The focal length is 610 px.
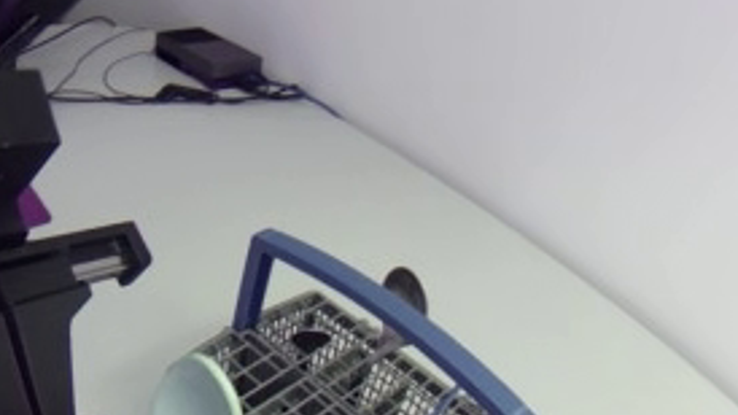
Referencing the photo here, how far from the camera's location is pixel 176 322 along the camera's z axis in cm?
58.9

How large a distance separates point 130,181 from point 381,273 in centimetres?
36.5

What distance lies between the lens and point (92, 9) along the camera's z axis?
1.841m

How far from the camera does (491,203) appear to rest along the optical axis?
930 millimetres

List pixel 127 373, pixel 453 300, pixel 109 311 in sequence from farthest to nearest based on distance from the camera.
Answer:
pixel 453 300 → pixel 109 311 → pixel 127 373

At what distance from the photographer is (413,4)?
36.84 inches

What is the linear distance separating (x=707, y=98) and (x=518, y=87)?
27.7 centimetres

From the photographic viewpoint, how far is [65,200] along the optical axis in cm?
73.5

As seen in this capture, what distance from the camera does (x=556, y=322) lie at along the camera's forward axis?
72.1cm

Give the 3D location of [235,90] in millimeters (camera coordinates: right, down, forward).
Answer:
(-248, -227, 1140)

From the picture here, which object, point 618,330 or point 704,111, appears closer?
point 704,111

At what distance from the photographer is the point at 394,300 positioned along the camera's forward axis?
338 mm

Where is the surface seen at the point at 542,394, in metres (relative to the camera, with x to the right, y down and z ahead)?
(0.189, 0.190, 0.609)

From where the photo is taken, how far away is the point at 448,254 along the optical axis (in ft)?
2.613

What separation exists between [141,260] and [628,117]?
2.210 feet

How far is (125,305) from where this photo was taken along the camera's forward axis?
0.592m

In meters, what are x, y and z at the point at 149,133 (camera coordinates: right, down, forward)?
(-0.347, -0.124, 0.937)

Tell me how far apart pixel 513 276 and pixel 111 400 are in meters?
0.520

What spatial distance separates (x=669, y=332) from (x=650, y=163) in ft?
0.729

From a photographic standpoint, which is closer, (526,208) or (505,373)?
(505,373)

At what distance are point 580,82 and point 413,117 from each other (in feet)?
1.015

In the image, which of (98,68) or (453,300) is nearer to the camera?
(453,300)

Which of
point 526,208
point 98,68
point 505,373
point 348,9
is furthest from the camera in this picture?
point 98,68
